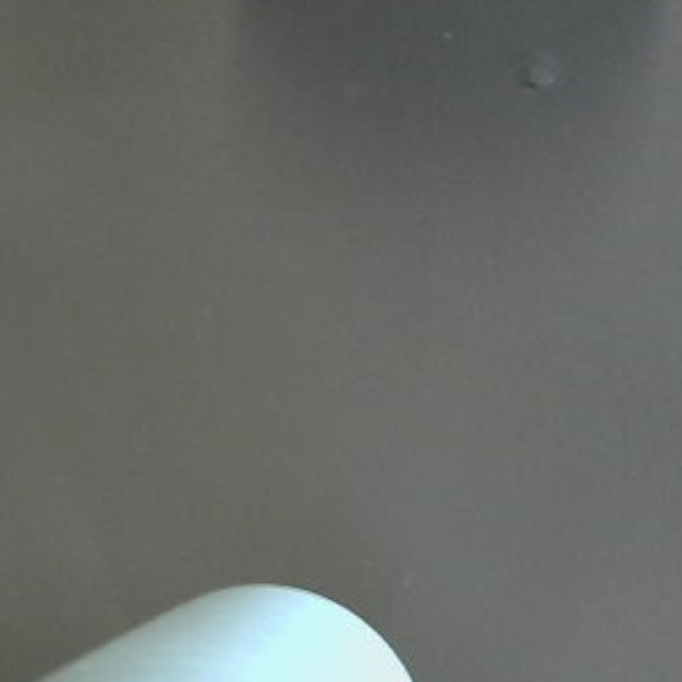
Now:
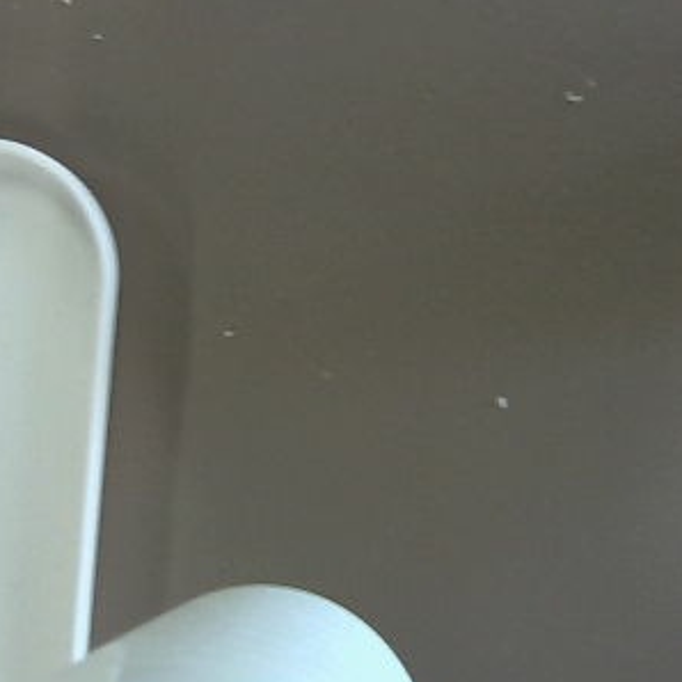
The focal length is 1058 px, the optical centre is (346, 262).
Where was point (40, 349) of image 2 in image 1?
out of view
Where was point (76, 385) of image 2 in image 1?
out of view
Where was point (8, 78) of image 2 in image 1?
out of view
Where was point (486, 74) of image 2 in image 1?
out of view
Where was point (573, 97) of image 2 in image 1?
out of view
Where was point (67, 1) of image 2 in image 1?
out of view
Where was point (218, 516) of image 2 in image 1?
out of view
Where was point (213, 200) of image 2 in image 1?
out of view
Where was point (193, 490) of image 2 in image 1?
out of view
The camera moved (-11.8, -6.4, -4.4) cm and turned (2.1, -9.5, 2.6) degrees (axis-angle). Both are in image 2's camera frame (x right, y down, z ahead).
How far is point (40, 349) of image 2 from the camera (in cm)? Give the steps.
Same point in image 1: out of view, so can't triangulate
Depth: about 28.5 cm
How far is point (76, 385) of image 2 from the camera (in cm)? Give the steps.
Same point in image 1: out of view, so can't triangulate
Depth: about 28.3 cm
